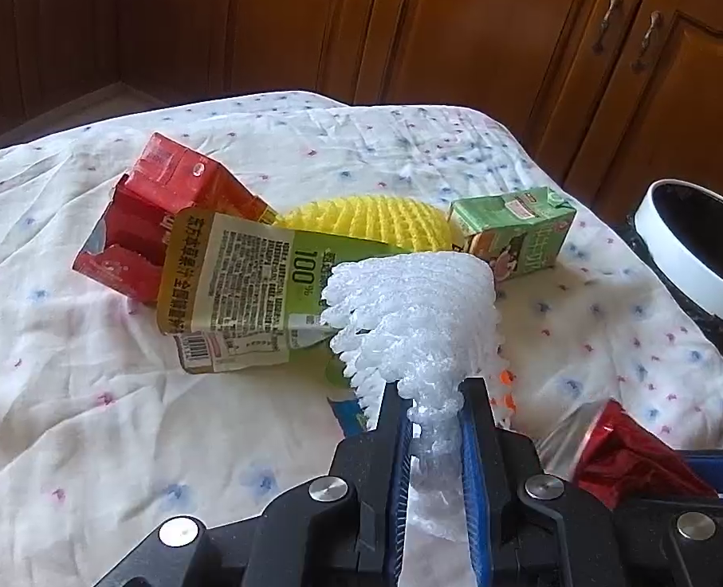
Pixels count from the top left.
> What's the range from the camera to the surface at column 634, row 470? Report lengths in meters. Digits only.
0.151
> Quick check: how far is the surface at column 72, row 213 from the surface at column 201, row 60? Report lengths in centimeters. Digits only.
97.1
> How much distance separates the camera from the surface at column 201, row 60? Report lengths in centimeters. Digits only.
109.8
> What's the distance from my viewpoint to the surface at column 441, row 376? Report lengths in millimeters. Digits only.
120
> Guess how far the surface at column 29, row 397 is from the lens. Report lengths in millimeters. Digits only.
207
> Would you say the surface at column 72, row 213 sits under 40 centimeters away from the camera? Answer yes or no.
yes
